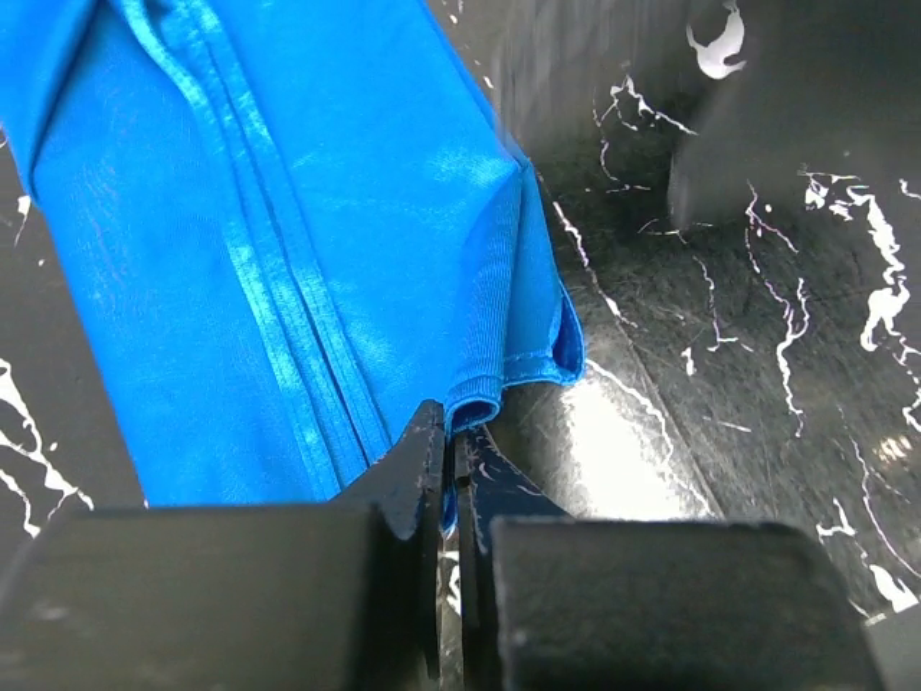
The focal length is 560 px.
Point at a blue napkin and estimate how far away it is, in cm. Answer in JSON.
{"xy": [298, 229], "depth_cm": 19.2}
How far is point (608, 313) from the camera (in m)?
0.18
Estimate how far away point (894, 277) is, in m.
0.17
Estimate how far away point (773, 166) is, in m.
0.18
